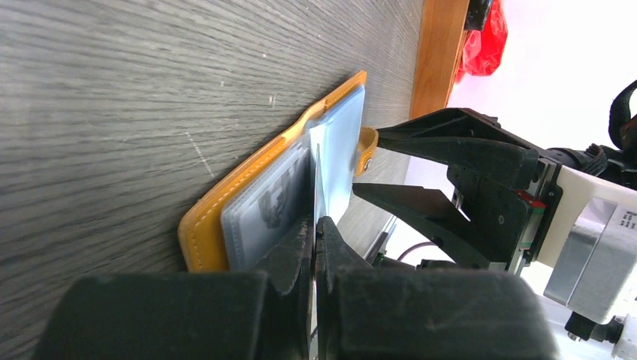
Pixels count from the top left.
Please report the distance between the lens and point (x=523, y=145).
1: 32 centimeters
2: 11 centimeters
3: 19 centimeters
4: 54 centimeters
3
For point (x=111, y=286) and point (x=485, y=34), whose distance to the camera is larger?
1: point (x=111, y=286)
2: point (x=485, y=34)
2
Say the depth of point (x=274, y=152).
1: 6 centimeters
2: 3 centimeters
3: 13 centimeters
3
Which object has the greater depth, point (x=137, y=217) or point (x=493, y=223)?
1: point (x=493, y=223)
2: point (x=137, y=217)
1
